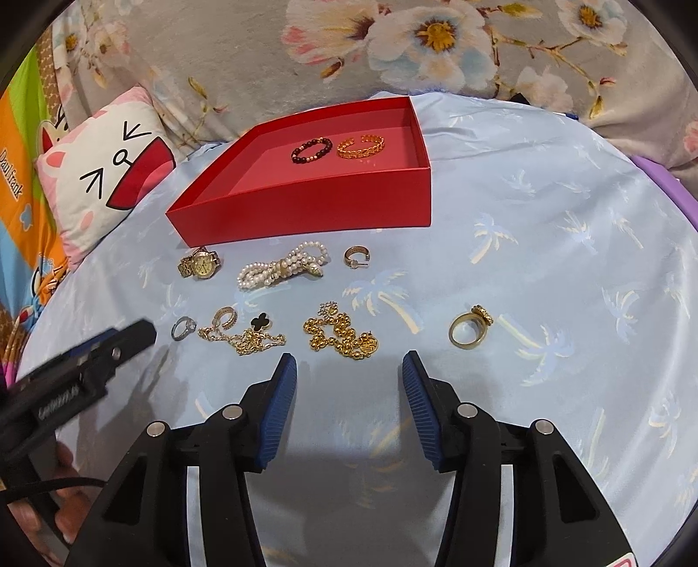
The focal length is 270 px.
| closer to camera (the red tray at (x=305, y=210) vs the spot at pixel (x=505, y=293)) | The spot at pixel (x=505, y=293) |
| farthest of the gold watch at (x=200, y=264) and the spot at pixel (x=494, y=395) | The gold watch at (x=200, y=264) |
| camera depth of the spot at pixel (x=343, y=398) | 12.4 cm |
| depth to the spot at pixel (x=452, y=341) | 13.1 cm |
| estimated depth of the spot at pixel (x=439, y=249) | 17.6 cm |
